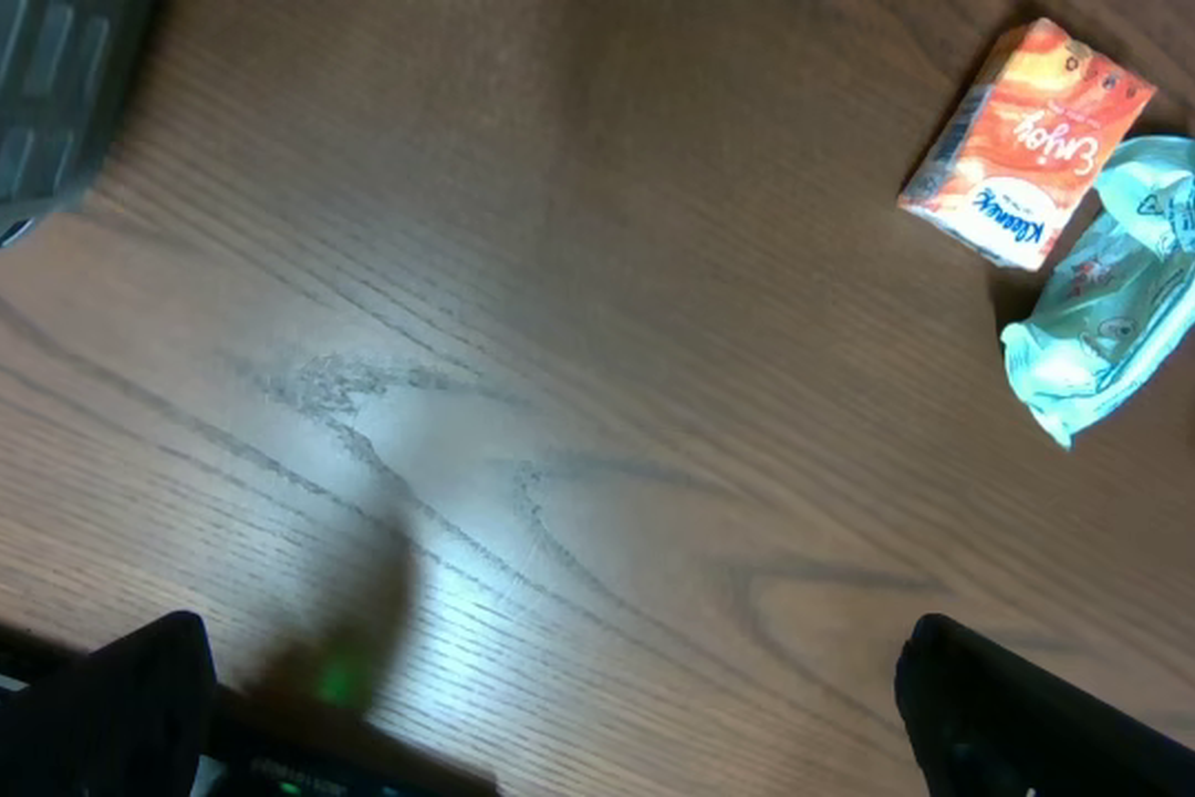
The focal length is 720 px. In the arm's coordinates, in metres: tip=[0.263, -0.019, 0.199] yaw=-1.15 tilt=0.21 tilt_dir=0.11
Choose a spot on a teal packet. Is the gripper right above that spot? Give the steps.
Teal packet: pixel (1160, 253)
Spot straight below the gripper: (519, 348)
Gap right in the picture ≈ 0.235 m
Gap up in the picture ≈ 0.043 m
Picture right, in the arm's axes = (cos(yaw), sin(yaw)) = (cos(-1.15), sin(-1.15)) = (0.408, -0.913)
Picture up, in the arm's axes = (-sin(yaw), cos(yaw)) = (0.913, 0.408)
Move = gap right × picture right + gap up × picture up = 0.235 × (0.408, -0.913) + 0.043 × (0.913, 0.408) = (0.135, -0.197) m
New position = tip + move = (0.263, -0.019) + (0.135, -0.197) = (0.398, -0.216) m
Distance to move = √(0.135² + (-0.197)²) = 0.239 m
Lined up (within 0.02 m)? 0.239 ≥ 0.02, so no
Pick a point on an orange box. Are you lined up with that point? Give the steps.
Orange box: pixel (1052, 102)
Spot straight below the gripper: (519, 348)
Gap right in the picture ≈ 0.188 m
Gap up in the picture ≈ 0.094 m
Picture right, in the arm's axes = (cos(yaw), sin(yaw)) = (cos(-1.15), sin(-1.15)) = (0.408, -0.913)
Picture up, in the arm's axes = (-sin(yaw), cos(yaw)) = (0.913, 0.408)
Move = gap right × picture right + gap up × picture up = 0.188 × (0.408, -0.913) + 0.094 × (0.913, 0.408) = (0.163, -0.133) m
New position = tip + move = (0.263, -0.019) + (0.163, -0.133) = (0.426, -0.152) m
Distance to move = √(0.163² + (-0.133)²) = 0.210 m
Lined up (within 0.02 m)? 0.210 ≥ 0.02, so no
